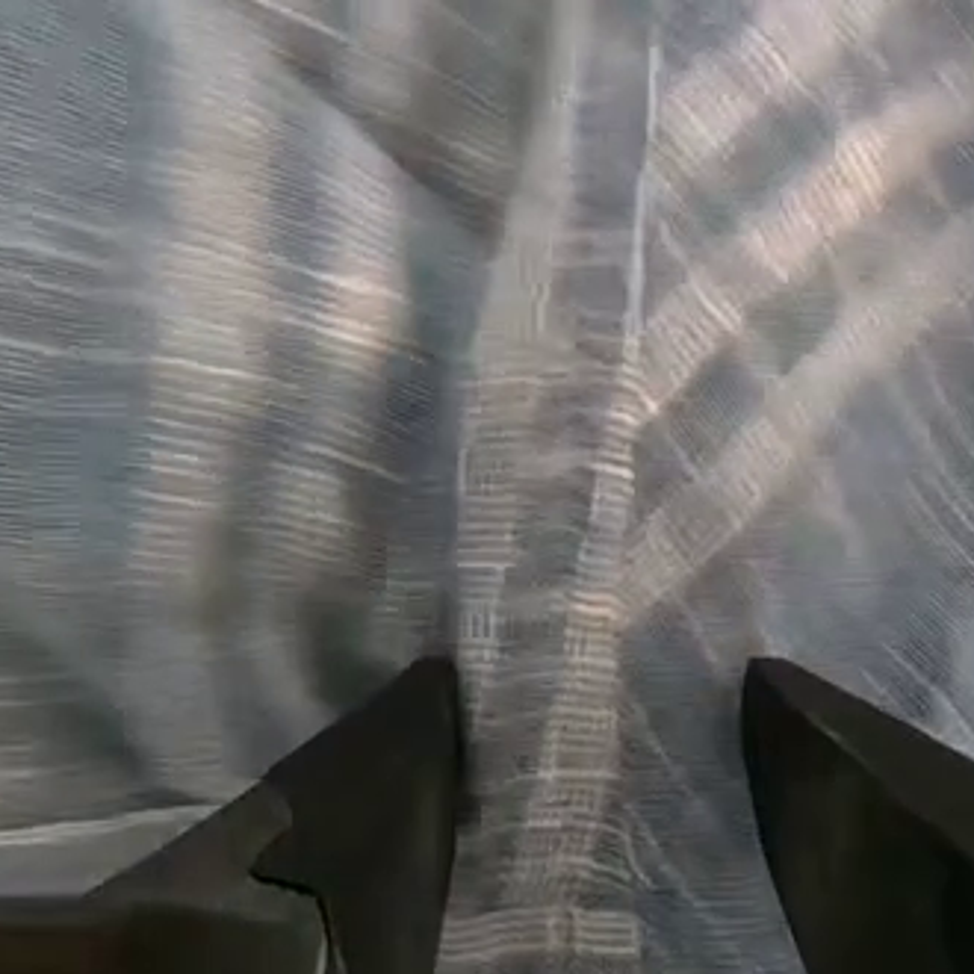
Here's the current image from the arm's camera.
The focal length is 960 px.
How much should the hand move in the plane at right angles to the fingers to point right at the light blue cloth at 193,352? Just 0.043 m to the left and 0.040 m up.
